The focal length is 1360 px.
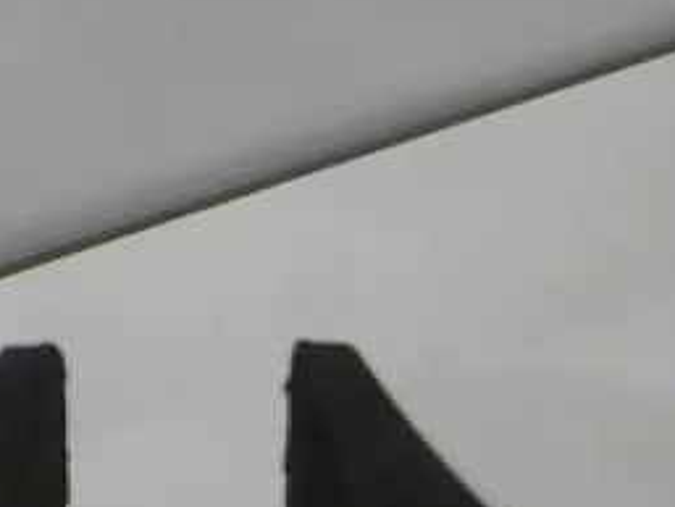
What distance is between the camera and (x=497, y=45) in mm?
380

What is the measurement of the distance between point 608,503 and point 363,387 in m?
0.23

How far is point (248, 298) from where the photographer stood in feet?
1.10

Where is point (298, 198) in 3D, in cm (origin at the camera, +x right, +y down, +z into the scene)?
(-1.0, -1.4, 35.4)

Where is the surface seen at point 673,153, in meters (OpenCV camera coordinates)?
(0.092, -0.028, 0.388)

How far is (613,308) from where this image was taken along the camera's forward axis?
35.6 cm

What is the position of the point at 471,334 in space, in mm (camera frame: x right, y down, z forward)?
(32, 20, 343)

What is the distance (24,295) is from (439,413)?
0.10m

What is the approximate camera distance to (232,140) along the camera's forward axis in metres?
0.35

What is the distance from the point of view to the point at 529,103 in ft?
1.27

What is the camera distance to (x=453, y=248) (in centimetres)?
35.5

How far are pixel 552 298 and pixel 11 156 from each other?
0.14 m

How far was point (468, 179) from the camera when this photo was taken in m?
0.37

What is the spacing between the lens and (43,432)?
102mm

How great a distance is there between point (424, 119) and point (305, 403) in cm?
28.6

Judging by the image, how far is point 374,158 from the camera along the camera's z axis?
0.37 m

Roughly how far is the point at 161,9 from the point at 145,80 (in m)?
0.02

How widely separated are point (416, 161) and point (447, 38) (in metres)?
0.03
